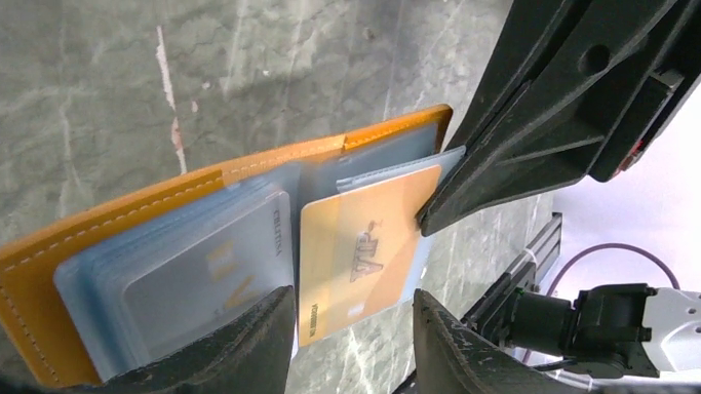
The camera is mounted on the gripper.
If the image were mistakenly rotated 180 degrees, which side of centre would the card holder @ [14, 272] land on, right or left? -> Right.
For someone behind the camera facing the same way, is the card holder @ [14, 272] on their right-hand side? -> No.
